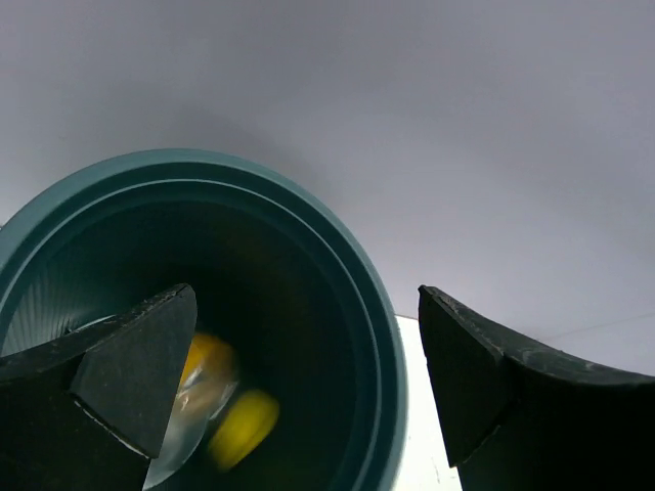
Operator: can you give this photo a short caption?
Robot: a gripper hovers over a round dark green container with blurry yellow and orange items inside.
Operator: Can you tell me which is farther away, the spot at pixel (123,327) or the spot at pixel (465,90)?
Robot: The spot at pixel (465,90) is further away.
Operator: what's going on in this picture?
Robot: two black gripper fingers are seen from a wrist camera above an open, round, dark teal container holding some blurry yellow and orange things, with a plain grey surface behind it.
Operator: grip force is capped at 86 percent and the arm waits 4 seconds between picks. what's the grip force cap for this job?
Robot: 86 percent
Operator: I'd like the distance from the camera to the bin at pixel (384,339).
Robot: Close to 0.271 m.
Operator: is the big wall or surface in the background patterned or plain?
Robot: it looks plain, just a smooth greyish tone with soft shading.
